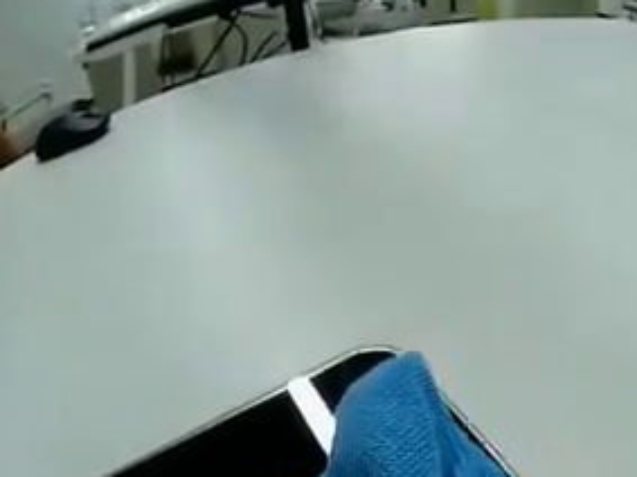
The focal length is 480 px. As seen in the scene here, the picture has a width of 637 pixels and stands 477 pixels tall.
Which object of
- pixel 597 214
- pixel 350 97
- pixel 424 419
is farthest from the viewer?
pixel 350 97

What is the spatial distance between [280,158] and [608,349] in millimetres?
250

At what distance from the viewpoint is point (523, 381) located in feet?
0.513

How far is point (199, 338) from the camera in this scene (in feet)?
0.671

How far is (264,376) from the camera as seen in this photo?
0.180m

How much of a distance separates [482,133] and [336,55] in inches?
12.43

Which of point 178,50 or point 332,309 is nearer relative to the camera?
point 332,309

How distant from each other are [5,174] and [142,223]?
348 millimetres

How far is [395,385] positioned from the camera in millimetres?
125

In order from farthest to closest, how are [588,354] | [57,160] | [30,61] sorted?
[30,61] → [57,160] → [588,354]

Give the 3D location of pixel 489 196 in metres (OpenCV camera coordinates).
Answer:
(0.096, -0.026, 0.259)

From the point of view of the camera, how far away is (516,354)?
6.58 inches

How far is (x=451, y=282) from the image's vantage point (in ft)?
0.676

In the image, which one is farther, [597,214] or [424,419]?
[597,214]

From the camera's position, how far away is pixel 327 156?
0.329 metres

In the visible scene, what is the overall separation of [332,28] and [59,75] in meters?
2.129

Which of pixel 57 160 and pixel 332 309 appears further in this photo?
pixel 57 160

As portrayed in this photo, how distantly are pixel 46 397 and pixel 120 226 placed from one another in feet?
0.459

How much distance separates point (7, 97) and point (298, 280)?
3908mm

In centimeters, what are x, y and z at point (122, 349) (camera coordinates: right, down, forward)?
(-9.4, 4.9, 20.8)

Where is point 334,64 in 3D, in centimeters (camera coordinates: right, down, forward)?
(1.3, -21.0, 54.2)

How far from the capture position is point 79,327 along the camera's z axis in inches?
8.94

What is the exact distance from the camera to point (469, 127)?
342 millimetres
